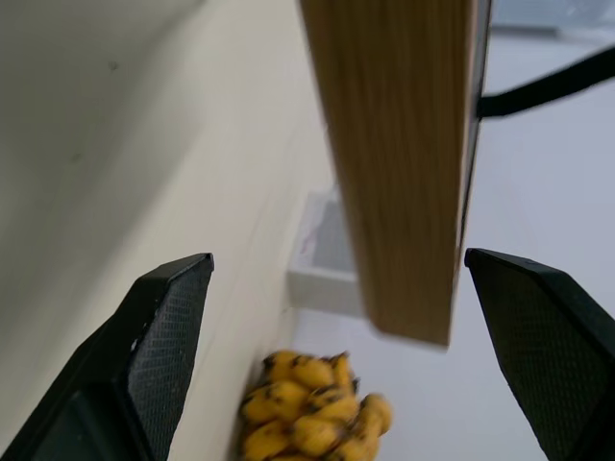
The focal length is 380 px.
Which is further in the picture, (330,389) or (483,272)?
(330,389)

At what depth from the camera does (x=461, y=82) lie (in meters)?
0.071

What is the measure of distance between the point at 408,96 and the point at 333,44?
0.059ft

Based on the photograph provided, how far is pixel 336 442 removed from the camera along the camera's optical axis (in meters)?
0.345

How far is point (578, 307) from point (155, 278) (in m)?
0.079

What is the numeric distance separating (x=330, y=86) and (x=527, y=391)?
0.244 ft

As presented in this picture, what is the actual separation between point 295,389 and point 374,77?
364 mm

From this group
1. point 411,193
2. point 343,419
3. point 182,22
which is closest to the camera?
point 411,193

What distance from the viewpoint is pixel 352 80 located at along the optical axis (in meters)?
0.076

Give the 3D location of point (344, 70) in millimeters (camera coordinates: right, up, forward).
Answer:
(8, 32, 75)

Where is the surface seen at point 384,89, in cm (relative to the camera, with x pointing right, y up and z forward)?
(1.7, 2.8, 7.6)

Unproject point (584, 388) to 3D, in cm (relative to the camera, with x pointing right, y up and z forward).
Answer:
(4.6, -2.6, 6.2)

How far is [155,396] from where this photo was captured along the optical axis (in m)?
0.066

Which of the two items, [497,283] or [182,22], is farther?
[182,22]

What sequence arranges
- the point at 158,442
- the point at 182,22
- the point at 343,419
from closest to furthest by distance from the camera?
the point at 158,442 < the point at 182,22 < the point at 343,419

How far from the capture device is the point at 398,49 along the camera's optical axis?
0.229 feet

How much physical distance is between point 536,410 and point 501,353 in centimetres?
1.5

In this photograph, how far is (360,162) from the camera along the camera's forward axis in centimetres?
9.1

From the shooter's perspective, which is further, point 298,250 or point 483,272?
point 298,250

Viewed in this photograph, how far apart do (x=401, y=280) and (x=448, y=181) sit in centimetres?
4.1

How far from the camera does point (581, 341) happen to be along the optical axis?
6.2cm

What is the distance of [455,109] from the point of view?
2.96 inches

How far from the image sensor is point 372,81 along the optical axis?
0.075 meters
